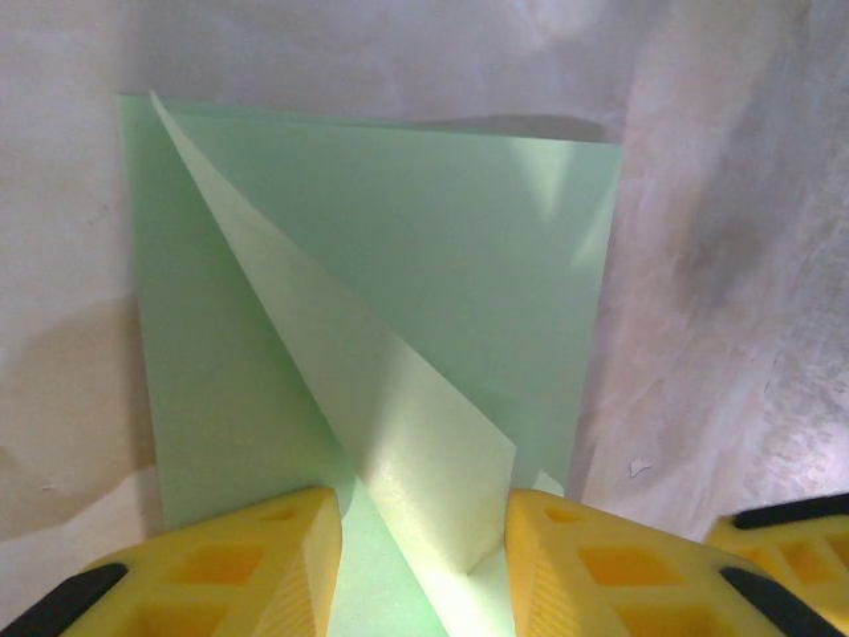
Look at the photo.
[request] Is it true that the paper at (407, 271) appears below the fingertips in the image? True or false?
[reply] false
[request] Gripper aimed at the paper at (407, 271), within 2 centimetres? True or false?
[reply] false
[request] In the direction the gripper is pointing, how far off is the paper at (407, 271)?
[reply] 0.016 metres
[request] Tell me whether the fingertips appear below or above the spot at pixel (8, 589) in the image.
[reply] above
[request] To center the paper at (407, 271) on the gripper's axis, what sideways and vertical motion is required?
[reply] 0.002 metres to the left, 0.040 metres up
